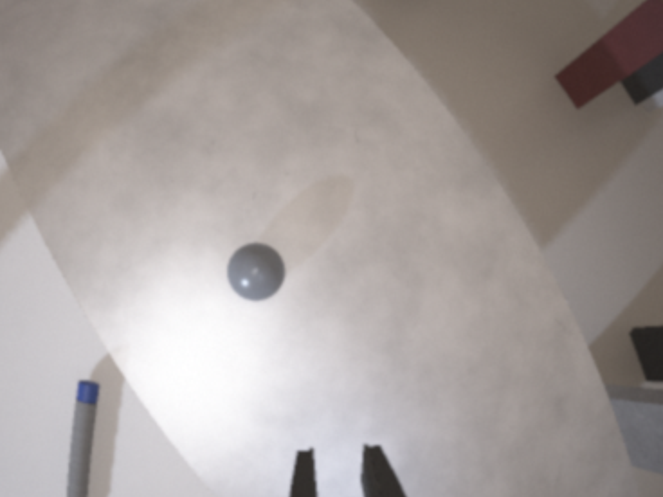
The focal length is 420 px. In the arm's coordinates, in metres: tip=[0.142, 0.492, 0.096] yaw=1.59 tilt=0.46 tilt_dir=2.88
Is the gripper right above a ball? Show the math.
Ball: at (256, 271)
Spot straight below the gripper: (272, 378)
Gap right in the image ≈ -0.011 m
Gap up in the image ≈ 0.073 m
Image right, in the arm's axes = (cos(yaw), sin(yaw)) = (cos(1.59), sin(1.59)) = (-0.019, 1.000)
Image up, in the arm's axes = (-sin(yaw), cos(yaw)) = (-1.000, -0.019)
Move = gap right × image right + gap up × image up = -0.011 × (-0.019, 1.000) + 0.073 × (-1.000, -0.019) = (-0.073, -0.012) m
Goal = tip + move = (0.142, 0.492) + (-0.073, -0.012) = (0.069, 0.480) m
Length of the move = √((-0.073)² + (-0.012)²) = 0.074 m
Lined up (within 0.02 m)? 0.074 ≥ 0.02, so no
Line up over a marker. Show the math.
Marker: at (81, 456)
Spot straight below the gripper: (272, 378)
Gap right in the image ≈ -0.142 m
Gap up in the image ≈ -0.052 m
Image right, in the arm's axes = (cos(yaw), sin(yaw)) = (cos(1.59), sin(1.59)) = (-0.019, 1.000)
Image up, in the arm's axes = (-sin(yaw), cos(yaw)) = (-1.000, -0.019)
Move = gap right × image right + gap up × image up = -0.142 × (-0.019, 1.000) + (-0.052) × (-1.000, -0.019) = (0.055, -0.141) m
Goal = tip + move = (0.142, 0.492) + (0.055, -0.141) = (0.197, 0.351) m
Length of the move = √(0.055² + (-0.141)²) = 0.151 m
Lined up before moving (within 0.02 m)? 0.151 ≥ 0.02, so no
